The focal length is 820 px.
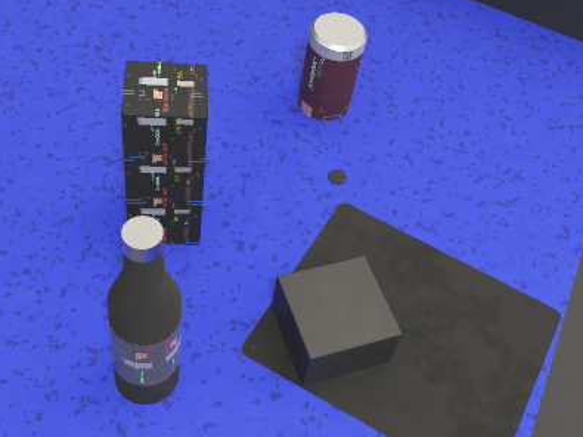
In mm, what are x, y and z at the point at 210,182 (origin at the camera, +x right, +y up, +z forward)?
(-92, 41, 928)

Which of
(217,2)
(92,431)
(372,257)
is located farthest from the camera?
(217,2)

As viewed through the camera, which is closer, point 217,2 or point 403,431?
point 403,431

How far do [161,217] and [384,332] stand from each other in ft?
0.826

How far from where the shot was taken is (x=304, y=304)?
30.66 inches

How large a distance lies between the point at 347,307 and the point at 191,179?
19.4 cm

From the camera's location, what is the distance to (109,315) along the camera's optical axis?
0.660 meters

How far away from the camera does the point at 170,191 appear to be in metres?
0.798

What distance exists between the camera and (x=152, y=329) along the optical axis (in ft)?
2.142

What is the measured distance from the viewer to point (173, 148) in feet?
2.455

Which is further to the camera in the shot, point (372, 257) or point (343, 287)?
point (372, 257)

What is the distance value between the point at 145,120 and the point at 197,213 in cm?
14.2

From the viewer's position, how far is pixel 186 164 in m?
0.768

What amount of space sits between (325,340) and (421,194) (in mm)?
272

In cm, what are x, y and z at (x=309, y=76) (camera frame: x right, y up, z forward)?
(2.1, 16.8, 96.1)

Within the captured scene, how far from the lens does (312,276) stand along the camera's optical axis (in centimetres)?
79.9

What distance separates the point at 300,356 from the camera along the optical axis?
77.4cm
